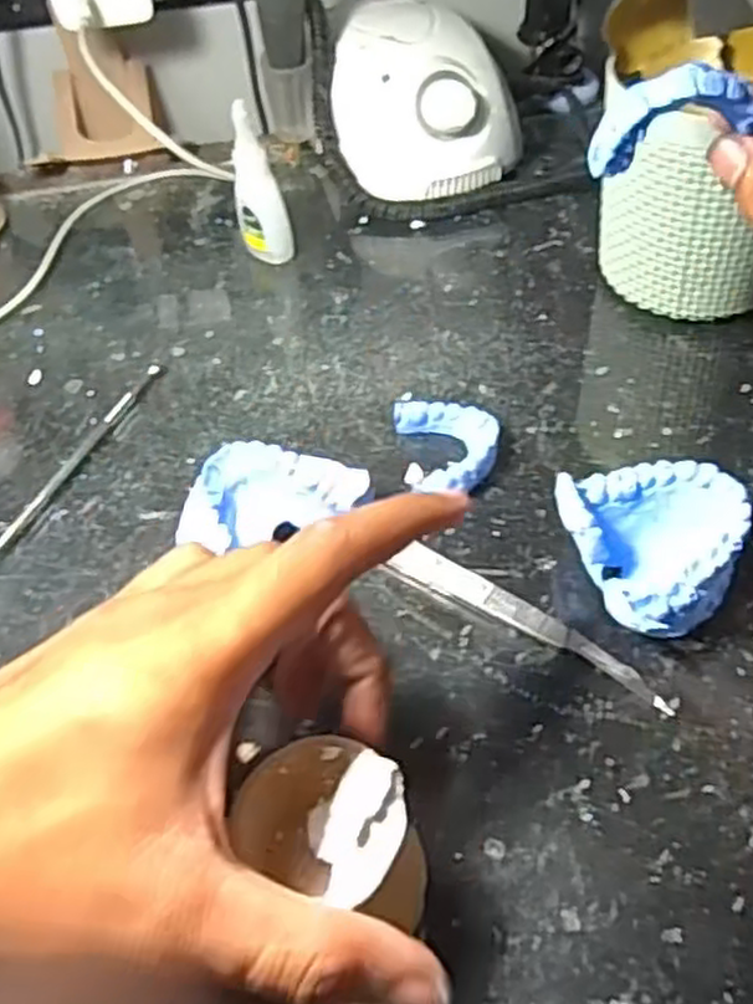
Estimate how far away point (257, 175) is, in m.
0.45
